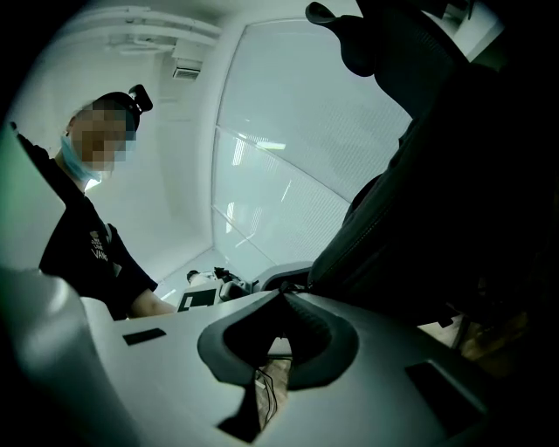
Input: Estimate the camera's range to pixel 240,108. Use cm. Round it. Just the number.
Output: 101
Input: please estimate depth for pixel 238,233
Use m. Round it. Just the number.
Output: 1.93
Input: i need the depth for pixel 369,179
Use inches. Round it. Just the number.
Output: 29
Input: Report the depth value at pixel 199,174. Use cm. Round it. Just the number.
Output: 188
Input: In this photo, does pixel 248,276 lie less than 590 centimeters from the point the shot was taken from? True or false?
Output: True
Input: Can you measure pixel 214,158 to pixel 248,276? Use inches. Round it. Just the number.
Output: 84
